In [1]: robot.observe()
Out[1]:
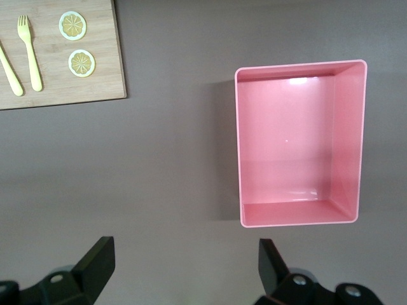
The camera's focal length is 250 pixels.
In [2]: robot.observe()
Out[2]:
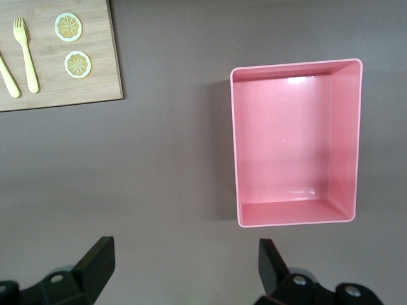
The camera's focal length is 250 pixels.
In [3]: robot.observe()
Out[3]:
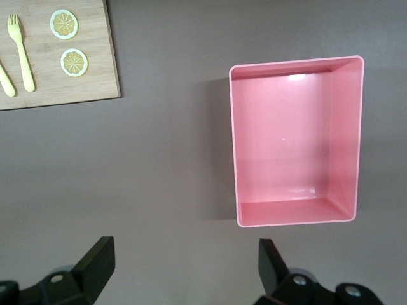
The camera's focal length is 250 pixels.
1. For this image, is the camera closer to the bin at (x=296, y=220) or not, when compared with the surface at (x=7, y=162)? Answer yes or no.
Yes.
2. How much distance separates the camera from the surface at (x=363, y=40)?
About 51.8 cm from the camera.
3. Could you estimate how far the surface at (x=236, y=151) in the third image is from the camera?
About 57.8 cm.
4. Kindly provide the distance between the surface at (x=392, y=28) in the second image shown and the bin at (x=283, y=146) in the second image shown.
About 33.4 cm.
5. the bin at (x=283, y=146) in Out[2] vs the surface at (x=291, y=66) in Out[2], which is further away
That's the bin at (x=283, y=146) in Out[2].
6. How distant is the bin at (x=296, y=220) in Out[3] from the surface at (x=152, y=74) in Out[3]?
Looks like 44.2 cm.
